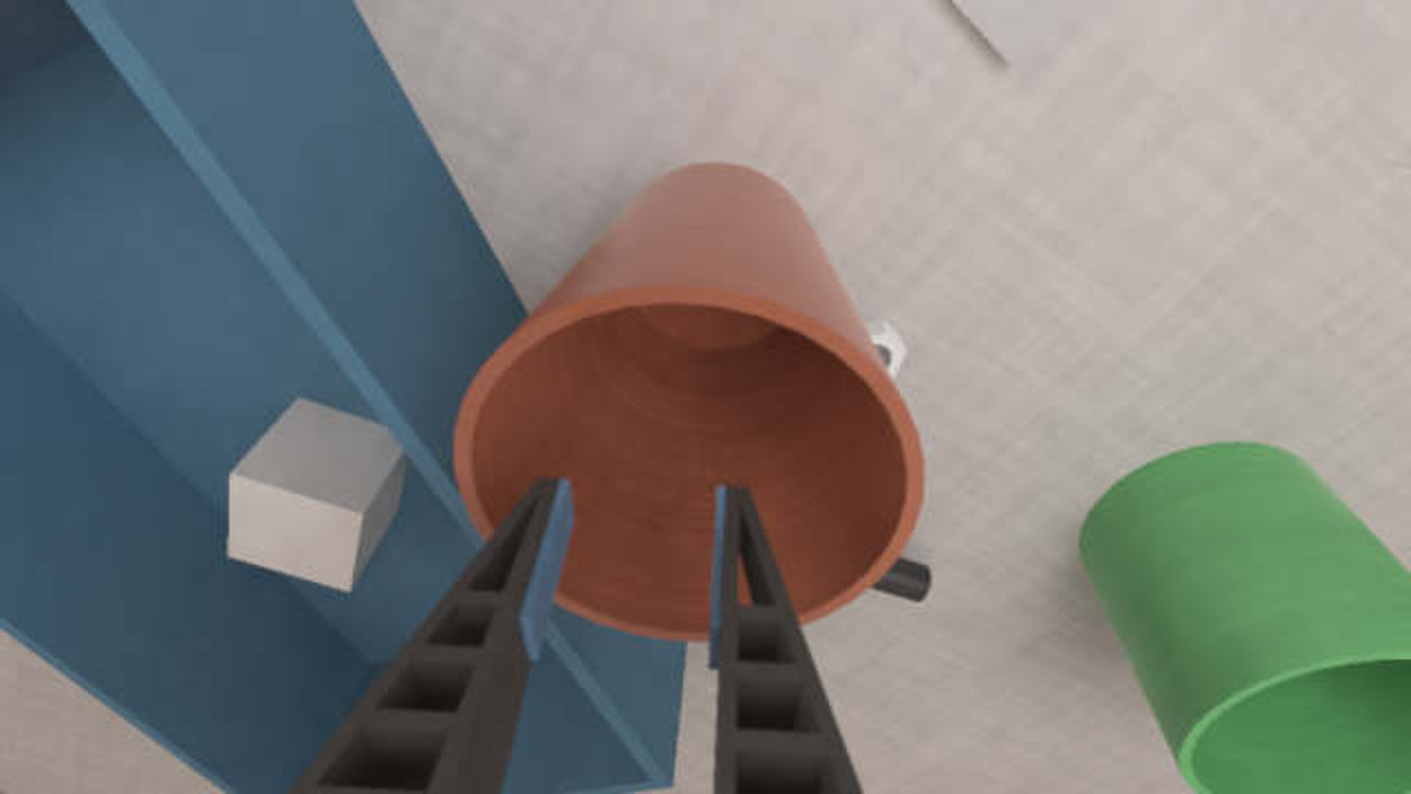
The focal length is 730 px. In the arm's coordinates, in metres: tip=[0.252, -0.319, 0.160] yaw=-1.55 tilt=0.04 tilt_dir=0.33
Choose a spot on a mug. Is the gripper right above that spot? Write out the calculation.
Mug: at (1251, 612)
Where the gripper would land: (692, 254)
Gap right in the picture ≈ 0.153 m
Gap up in the picture ≈ -0.069 m
Picture right, in the arm's axes = (cos(yaw), sin(yaw)) = (cos(-1.55), sin(-1.55)) = (0.021, -1.000)
Picture up, in the arm's axes = (-sin(yaw), cos(yaw)) = (1.000, 0.021)
Move = gap right × picture right + gap up × picture up = 0.153 × (0.021, -1.000) + (-0.069) × (1.000, 0.021) = (-0.066, -0.154) m
New position = tip + move = (0.252, -0.319) + (-0.066, -0.154) = (0.186, -0.473) m
Distance to move = √((-0.066)² + (-0.154)²) = 0.168 m
Lined up (within 0.02 m)? 0.168 ≥ 0.02, so no
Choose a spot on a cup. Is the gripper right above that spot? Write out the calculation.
Cup: at (697, 411)
Where the gripper would land: (692, 254)
Gap right in the picture ≈ 0.003 m
Gap up in the picture ≈ -0.034 m
Picture right, in the arm's axes = (cos(yaw), sin(yaw)) = (cos(-1.55), sin(-1.55)) = (0.021, -1.000)
Picture up, in the arm's axes = (-sin(yaw), cos(yaw)) = (1.000, 0.021)
Move = gap right × picture right + gap up × picture up = 0.003 × (0.021, -1.000) + (-0.034) × (1.000, 0.021) = (-0.034, -0.004) m
New position = tip + move = (0.252, -0.319) + (-0.034, -0.004) = (0.218, -0.323) m
Distance to move = √((-0.034)² + (-0.004)²) = 0.034 m
Lined up (within 0.02 m)? 0.034 ≥ 0.02, so no
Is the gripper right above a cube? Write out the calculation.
Cube: at (316, 495)
Where the gripper would land: (692, 254)
Gap right in the picture ≈ -0.110 m
Gap up in the picture ≈ -0.067 m
Picture right, in the arm's axes = (cos(yaw), sin(yaw)) = (cos(-1.55), sin(-1.55)) = (0.021, -1.000)
Picture up, in the arm's axes = (-sin(yaw), cos(yaw)) = (1.000, 0.021)
Move = gap right × picture right + gap up × picture up = -0.110 × (0.021, -1.000) + (-0.067) × (1.000, 0.021) = (-0.069, 0.109) m
New position = tip + move = (0.252, -0.319) + (-0.069, 0.109) = (0.183, -0.210) m
Distance to move = √((-0.069)² + 0.109²) = 0.129 m
Lined up (within 0.02 m)? 0.129 ≥ 0.02, so no
